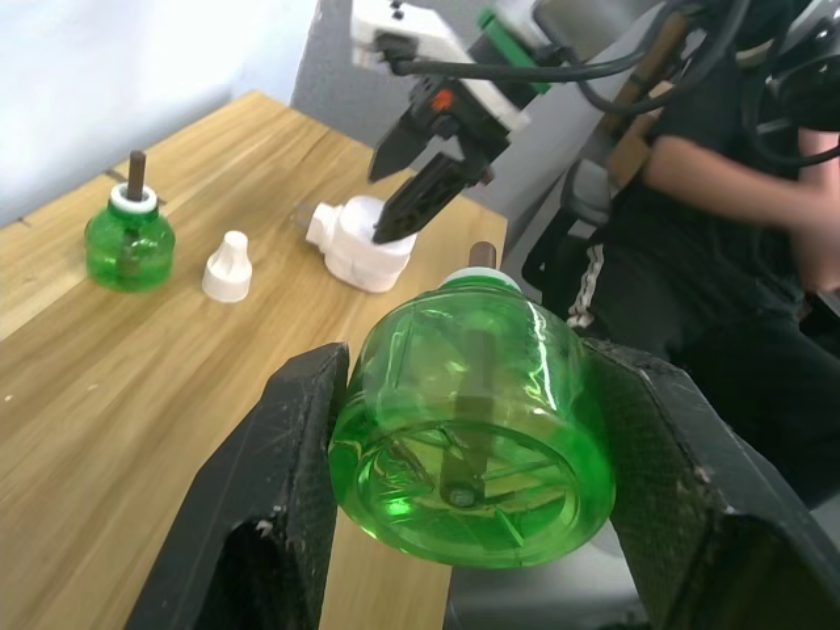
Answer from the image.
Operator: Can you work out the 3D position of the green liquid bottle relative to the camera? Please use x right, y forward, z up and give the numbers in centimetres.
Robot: [0.7, 7.7, -2.2]
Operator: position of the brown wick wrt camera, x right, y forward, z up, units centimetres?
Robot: [-13.1, 24.1, 7.1]
